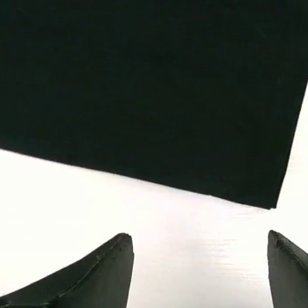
What's the along-axis gap between the gripper tips and the black shirt located at (113, 74)? Give it in centimeters. Roughly is fine. Spell it out.
=> fourteen centimetres
My fingers vs the black shirt located at (113, 74): how far apart, left to right? Give it in centimeters. Roughly is fine. Spell it out.
=> left six centimetres
